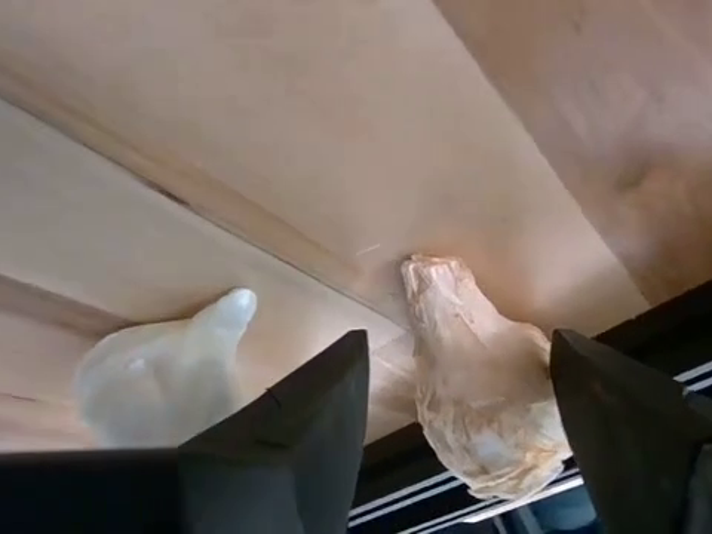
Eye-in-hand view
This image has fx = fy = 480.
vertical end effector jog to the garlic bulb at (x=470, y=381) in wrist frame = 0.7cm down
